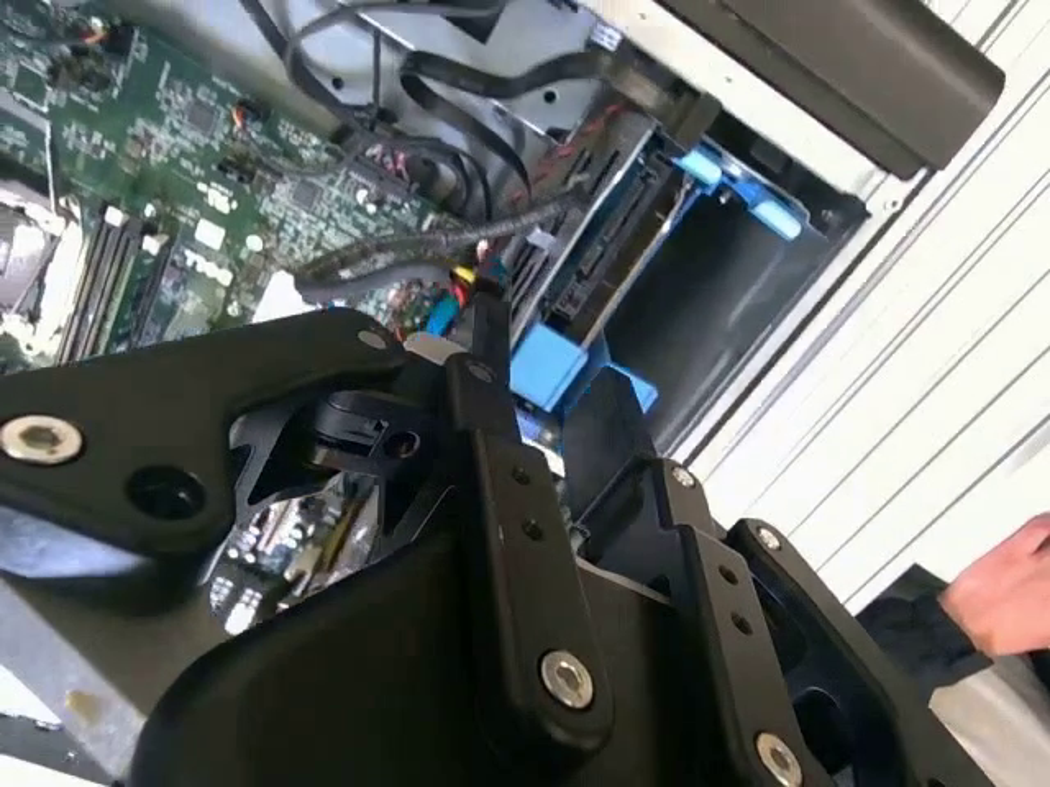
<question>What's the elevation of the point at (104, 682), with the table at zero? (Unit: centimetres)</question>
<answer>31.5cm</answer>
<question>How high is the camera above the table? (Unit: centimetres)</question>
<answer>35.5cm</answer>
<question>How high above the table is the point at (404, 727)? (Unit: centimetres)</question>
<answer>31.5cm</answer>
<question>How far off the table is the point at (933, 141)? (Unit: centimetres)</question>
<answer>16.5cm</answer>
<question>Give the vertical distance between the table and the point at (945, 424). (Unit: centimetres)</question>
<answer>0.0cm</answer>
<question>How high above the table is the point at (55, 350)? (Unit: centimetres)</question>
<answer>1.6cm</answer>
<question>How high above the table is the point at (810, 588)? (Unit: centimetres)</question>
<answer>27.3cm</answer>
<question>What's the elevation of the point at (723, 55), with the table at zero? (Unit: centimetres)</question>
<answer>16.3cm</answer>
